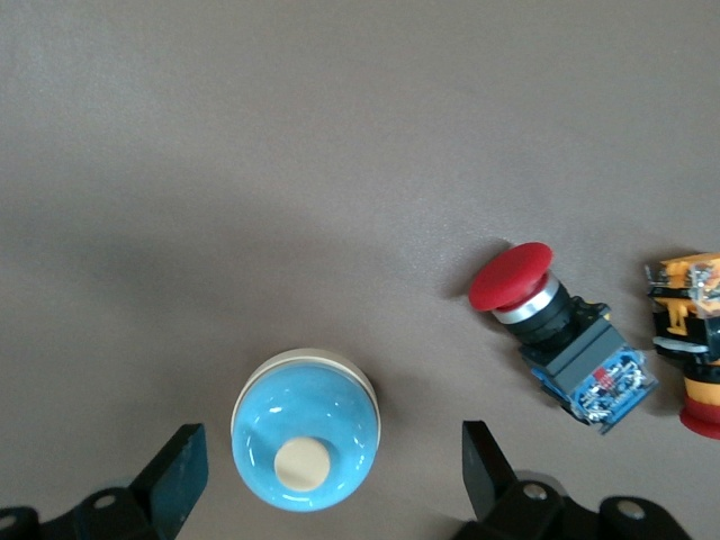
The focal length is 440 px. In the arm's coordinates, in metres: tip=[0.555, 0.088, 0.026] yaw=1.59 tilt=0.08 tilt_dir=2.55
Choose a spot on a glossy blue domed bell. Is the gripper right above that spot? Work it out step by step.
Glossy blue domed bell: pixel (306, 444)
Spot straight below the gripper: (333, 430)
Offset right in the image ≈ -0.009 m
Offset up in the image ≈ -0.003 m
Image right, in the arm's axes = (cos(yaw), sin(yaw)) = (cos(1.59), sin(1.59)) = (-0.019, 1.000)
Image up, in the arm's axes = (-sin(yaw), cos(yaw)) = (-1.000, -0.019)
Move = offset right × image right + offset up × image up = -0.009 × (-0.019, 1.000) + (-0.003) × (-1.000, -0.019) = (0.003, -0.009) m
New position = tip + move = (0.555, 0.088) + (0.003, -0.009) = (0.558, 0.079) m
Length of the move = √(0.003² + (-0.009)²) = 0.009 m
Lined up (within 0.02 m)? 0.009 < 0.02, so yes
